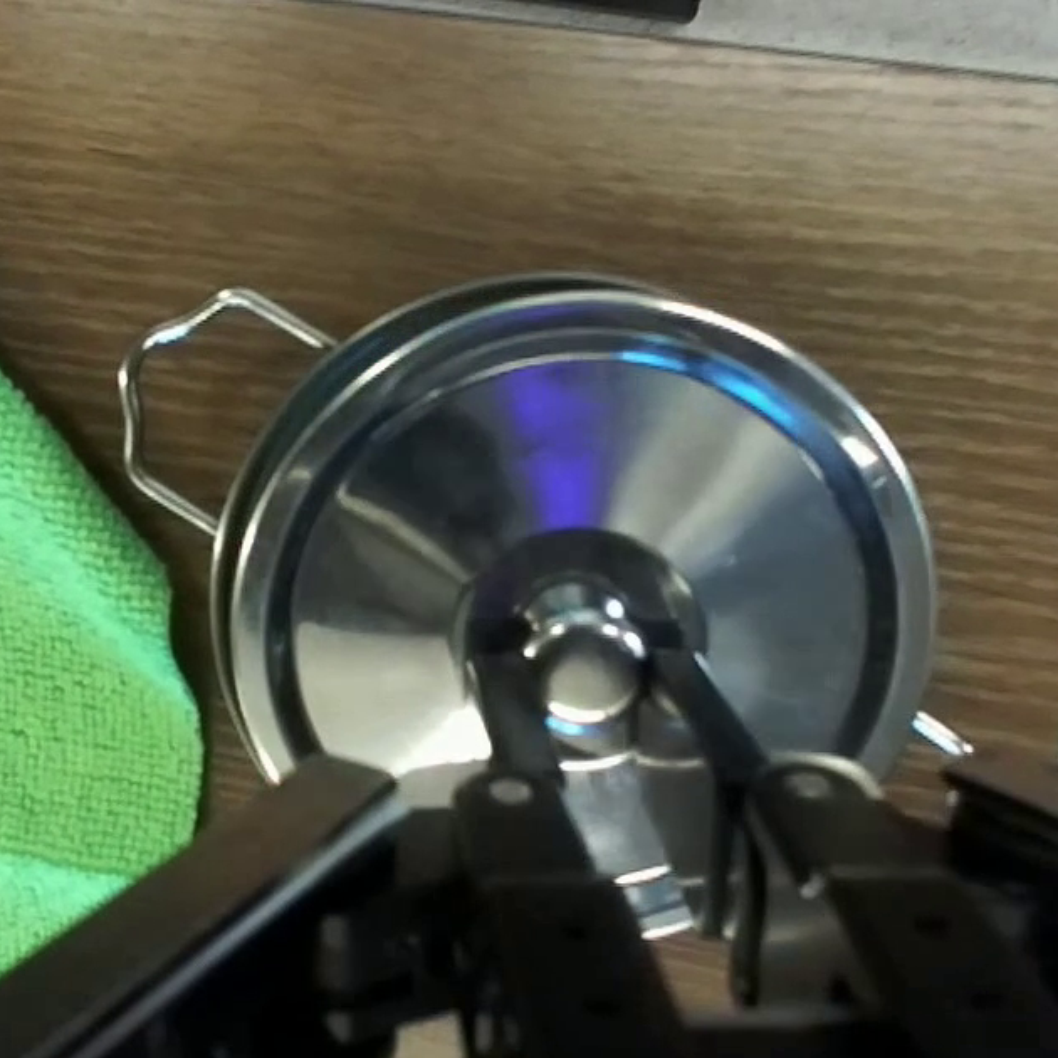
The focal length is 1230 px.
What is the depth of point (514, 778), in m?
0.131
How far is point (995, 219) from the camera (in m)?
0.203
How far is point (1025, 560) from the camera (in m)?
0.214
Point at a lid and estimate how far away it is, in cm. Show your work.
Position in the image: (600, 413)
Opposite edges: (232, 574), (923, 521)
Apparent span = sqrt((923 - 232)^2 + (574 - 521)^2) = 693 px
Physical span ≈ 10.0 cm
Distance from the camera = focal length * physical span / apparent span = 1230 * 10.0 / 693 = 17.7 cm
